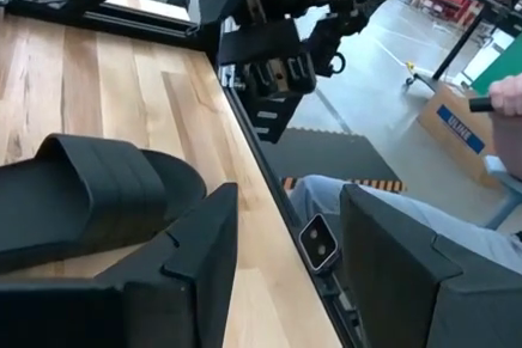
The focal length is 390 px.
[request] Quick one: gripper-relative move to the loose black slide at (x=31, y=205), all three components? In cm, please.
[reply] 18.7 to the left, 9.6 down, 16.4 forward
